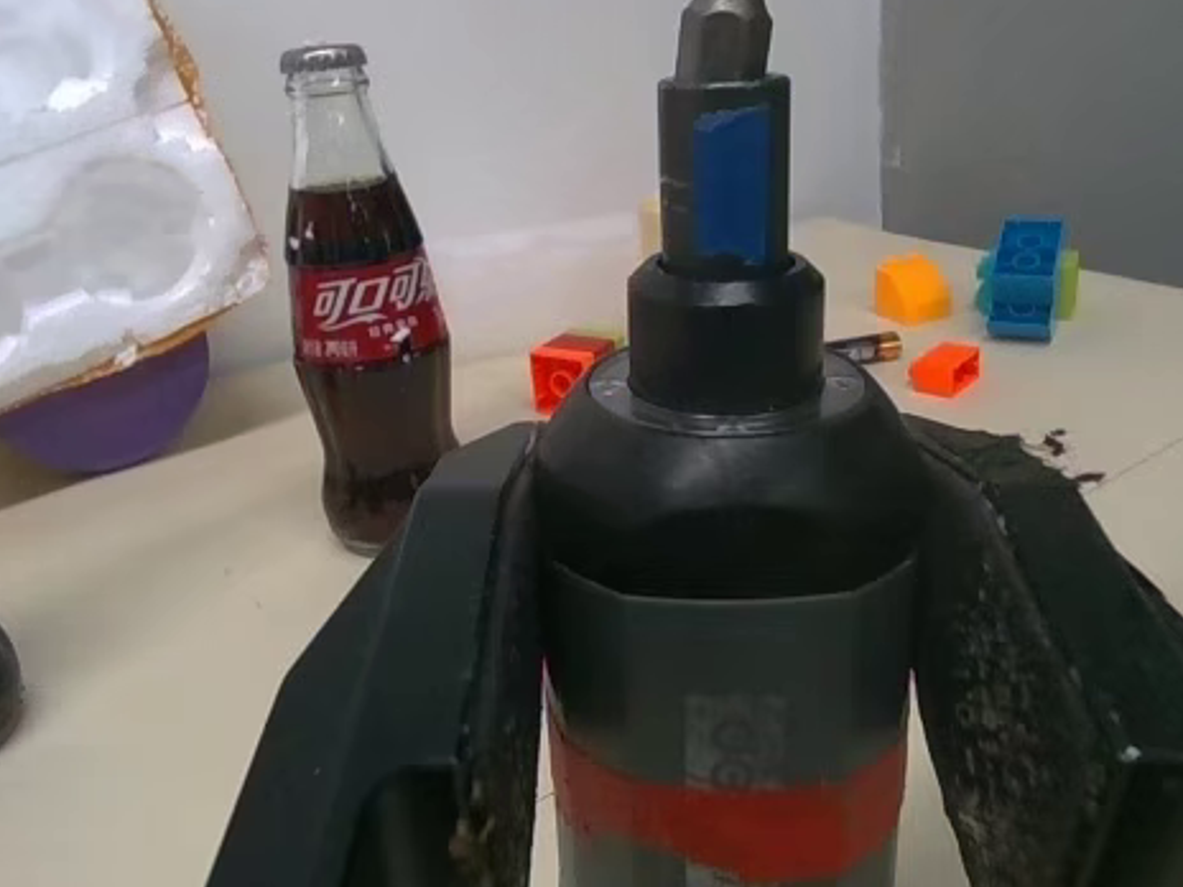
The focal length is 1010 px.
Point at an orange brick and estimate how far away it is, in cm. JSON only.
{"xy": [914, 291], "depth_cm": 55.6}
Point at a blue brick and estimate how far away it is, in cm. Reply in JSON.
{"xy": [1026, 274], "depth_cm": 51.2}
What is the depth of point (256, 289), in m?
0.456
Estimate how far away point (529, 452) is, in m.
0.091
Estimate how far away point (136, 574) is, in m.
0.372
